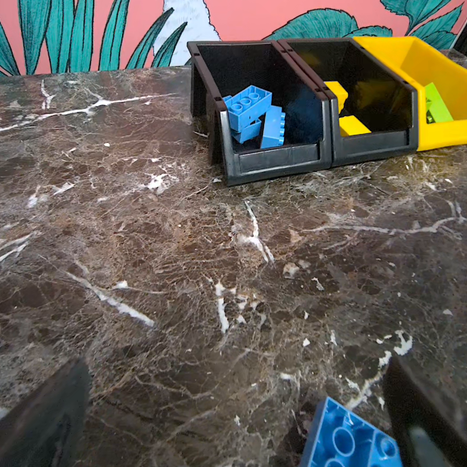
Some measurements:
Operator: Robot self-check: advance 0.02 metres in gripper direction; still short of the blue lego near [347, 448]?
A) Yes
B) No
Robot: A
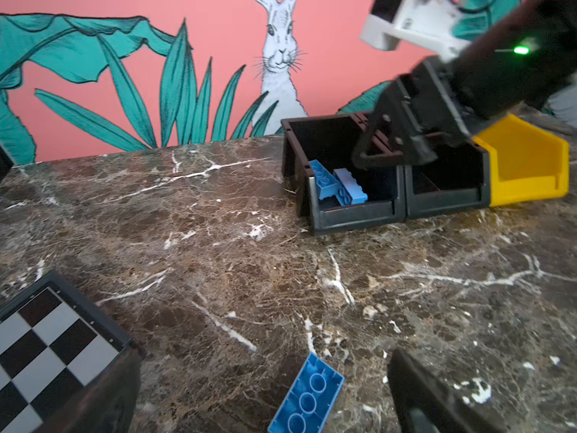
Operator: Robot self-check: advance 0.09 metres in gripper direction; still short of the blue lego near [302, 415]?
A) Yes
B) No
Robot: B
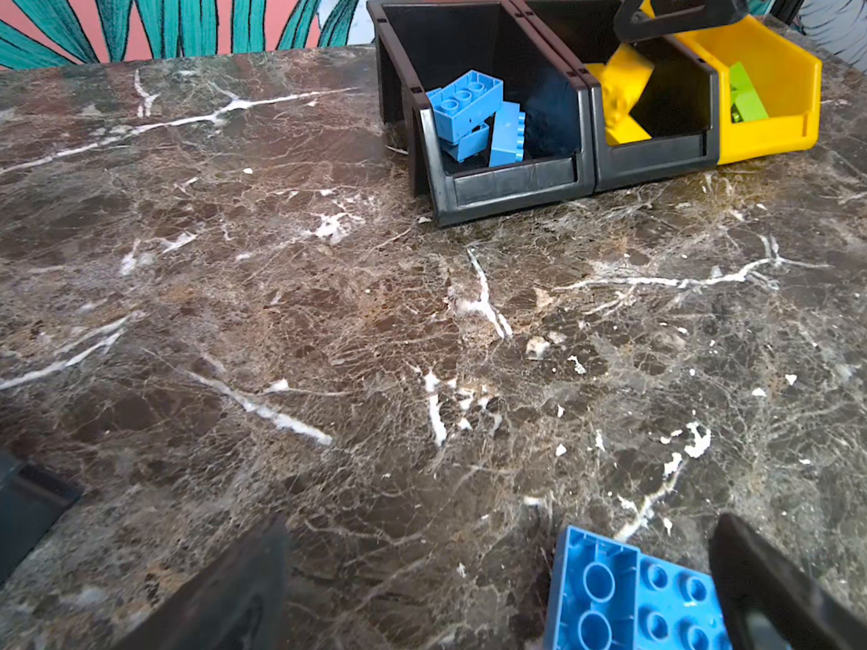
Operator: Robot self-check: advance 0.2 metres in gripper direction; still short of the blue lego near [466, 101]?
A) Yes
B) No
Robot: A
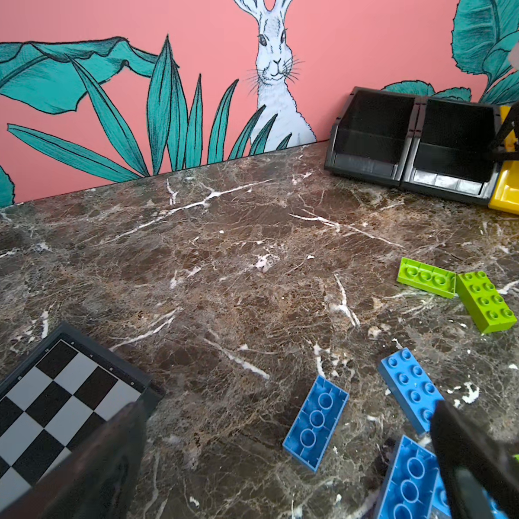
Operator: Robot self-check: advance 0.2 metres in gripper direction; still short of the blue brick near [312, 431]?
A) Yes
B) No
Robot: B
